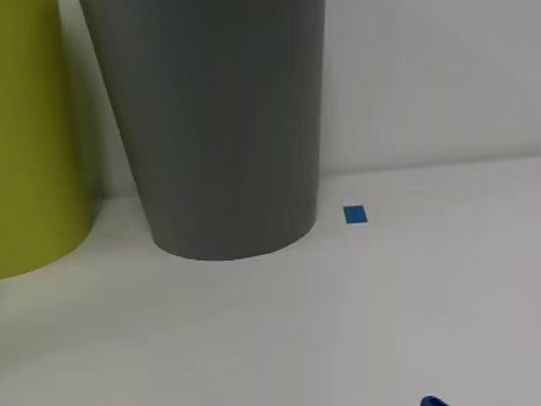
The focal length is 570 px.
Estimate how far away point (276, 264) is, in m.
0.46
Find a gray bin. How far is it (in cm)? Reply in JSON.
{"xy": [216, 97], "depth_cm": 40.1}
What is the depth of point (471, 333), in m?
0.35
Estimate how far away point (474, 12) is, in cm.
53.5
